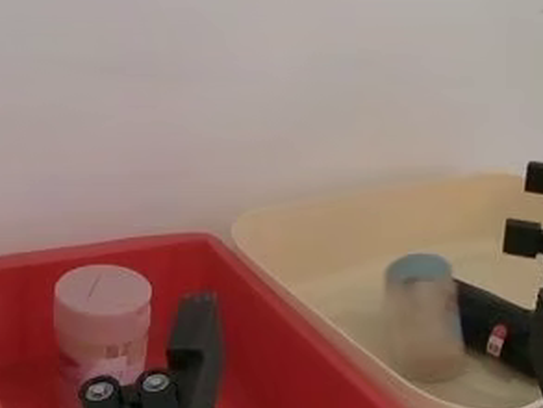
Operator: I'm trying to figure out if the spot at pixel column 8, row 353 or the spot at pixel column 154, row 214 is closer to the camera. Which? Answer in a sentence.
Robot: Measured from the camera, the closer of the spot at pixel column 8, row 353 and the spot at pixel column 154, row 214 is the spot at pixel column 8, row 353.
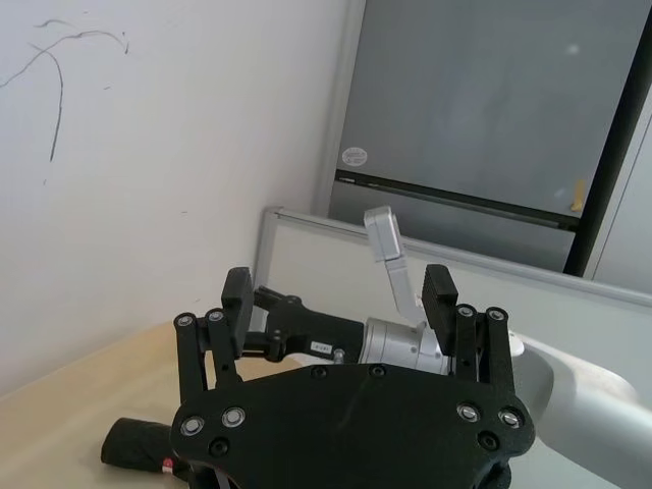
Operator: I'm trying to figure out if the bag seen at column 138, row 448 or the spot at pixel column 479, row 238 is closer to the camera. Which? Answer in a sentence.
Robot: Measured from the camera, the closer of the bag seen at column 138, row 448 and the spot at pixel column 479, row 238 is the bag seen at column 138, row 448.
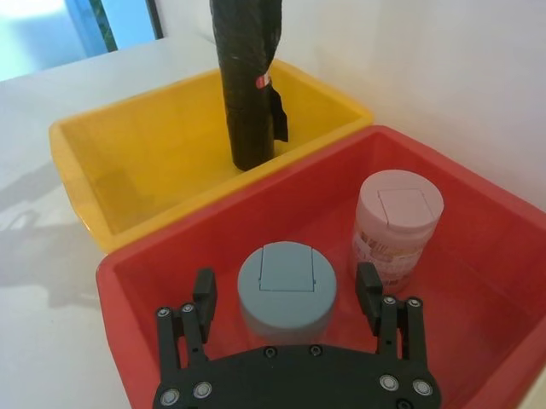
Operator: I'm trying to figure out if the pink jar seen at column 397, row 225 or the blue-lidded jar seen at column 287, row 288 is closer to the camera. Which? Answer in a sentence.
Robot: Measured from the camera, the closer of the pink jar seen at column 397, row 225 and the blue-lidded jar seen at column 287, row 288 is the blue-lidded jar.
